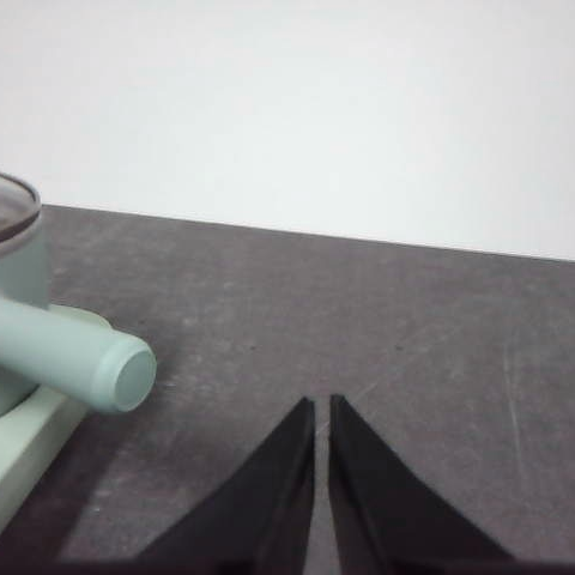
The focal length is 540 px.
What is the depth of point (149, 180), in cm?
71.9
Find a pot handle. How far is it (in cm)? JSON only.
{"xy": [103, 365], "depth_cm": 20.1}
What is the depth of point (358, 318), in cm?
51.5
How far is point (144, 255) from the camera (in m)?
0.602
